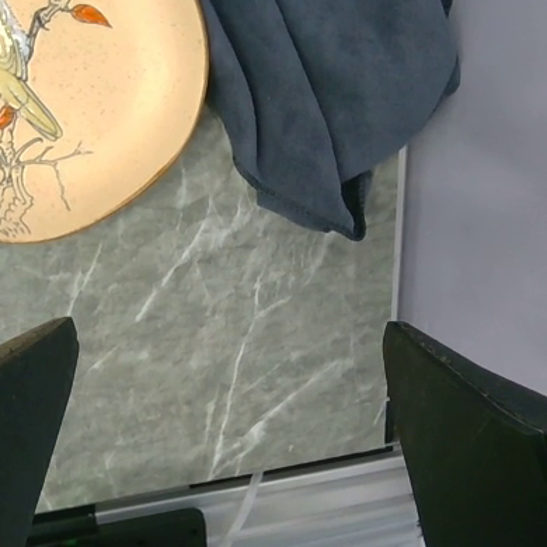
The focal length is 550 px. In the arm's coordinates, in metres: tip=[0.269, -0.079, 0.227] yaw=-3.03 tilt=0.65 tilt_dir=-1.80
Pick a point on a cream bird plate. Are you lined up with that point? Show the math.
Cream bird plate: at (9, 76)
Spot straight below the gripper: (157, 203)
Gap right in the picture ≈ -0.080 m
Gap up in the picture ≈ 0.076 m
Picture right, in the arm's axes = (cos(yaw), sin(yaw)) = (cos(-3.03), sin(-3.03)) = (-0.994, -0.111)
Picture up, in the arm's axes = (-sin(yaw), cos(yaw)) = (0.111, -0.994)
Move = gap right × picture right + gap up × picture up = -0.080 × (-0.994, -0.111) + 0.076 × (0.111, -0.994) = (0.088, -0.067) m
New position = tip + move = (0.269, -0.079) + (0.088, -0.067) = (0.357, -0.146) m
Length of the move = √(0.088² + (-0.067)²) = 0.111 m
Lined up (within 0.02 m)? 0.111 ≥ 0.02, so no
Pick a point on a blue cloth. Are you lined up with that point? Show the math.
Blue cloth: at (334, 52)
Spot straight below the gripper: (157, 203)
Gap right in the picture ≈ 0.108 m
Gap up in the picture ≈ 0.092 m
Picture right, in the arm's axes = (cos(yaw), sin(yaw)) = (cos(-3.03), sin(-3.03)) = (-0.994, -0.111)
Picture up, in the arm's axes = (-sin(yaw), cos(yaw)) = (0.111, -0.994)
Move = gap right × picture right + gap up × picture up = 0.108 × (-0.994, -0.111) + 0.092 × (0.111, -0.994) = (-0.097, -0.103) m
New position = tip + move = (0.269, -0.079) + (-0.097, -0.103) = (0.172, -0.182) m
Length of the move = √((-0.097)² + (-0.103)²) = 0.141 m
Lined up (within 0.02 m)? 0.141 ≥ 0.02, so no
